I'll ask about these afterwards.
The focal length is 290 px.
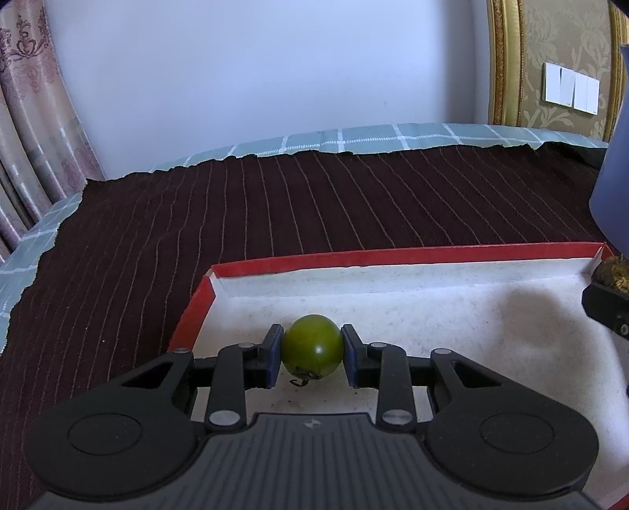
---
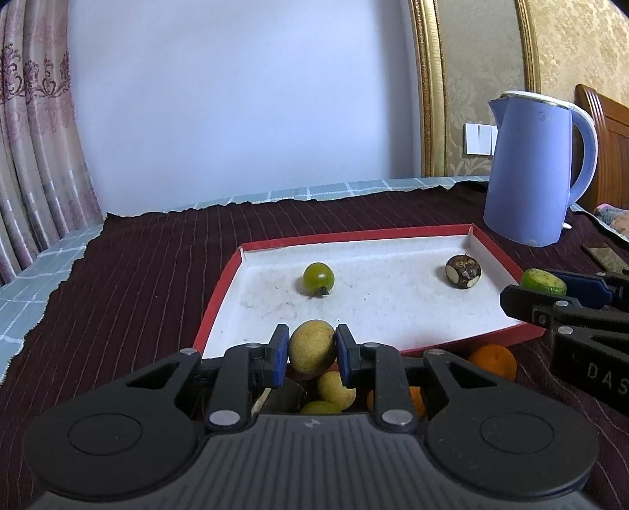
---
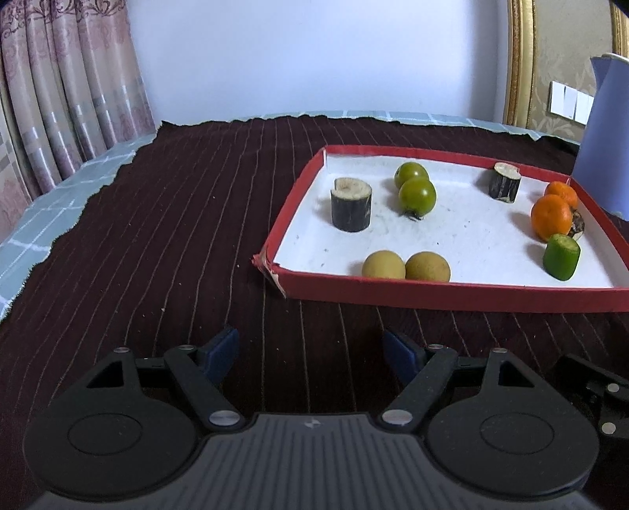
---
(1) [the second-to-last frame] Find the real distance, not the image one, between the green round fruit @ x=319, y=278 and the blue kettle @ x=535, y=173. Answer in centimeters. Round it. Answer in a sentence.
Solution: It's about 35 cm.
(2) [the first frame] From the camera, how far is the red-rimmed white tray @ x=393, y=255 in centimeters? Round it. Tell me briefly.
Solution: Close to 18 cm.
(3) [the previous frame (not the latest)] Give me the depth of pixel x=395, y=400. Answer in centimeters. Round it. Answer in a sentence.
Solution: It's about 7 cm away.
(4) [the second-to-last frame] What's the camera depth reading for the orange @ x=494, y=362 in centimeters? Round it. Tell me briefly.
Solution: Maybe 18 cm.
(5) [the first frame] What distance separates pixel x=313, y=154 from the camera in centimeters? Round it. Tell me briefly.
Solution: 37 cm or so.
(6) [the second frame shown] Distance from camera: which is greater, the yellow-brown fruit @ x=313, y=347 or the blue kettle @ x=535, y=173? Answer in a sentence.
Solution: The blue kettle is the more distant one.
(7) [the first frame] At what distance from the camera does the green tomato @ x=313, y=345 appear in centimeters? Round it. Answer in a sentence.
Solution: I'd estimate 12 cm.
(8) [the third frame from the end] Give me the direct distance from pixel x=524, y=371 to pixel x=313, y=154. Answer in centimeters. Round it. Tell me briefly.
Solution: Somewhere around 34 cm.
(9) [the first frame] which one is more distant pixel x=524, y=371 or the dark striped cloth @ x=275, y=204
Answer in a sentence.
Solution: The dark striped cloth @ x=275, y=204, it's more distant.
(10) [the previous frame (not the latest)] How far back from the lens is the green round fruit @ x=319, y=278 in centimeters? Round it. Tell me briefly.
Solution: Roughly 30 cm.
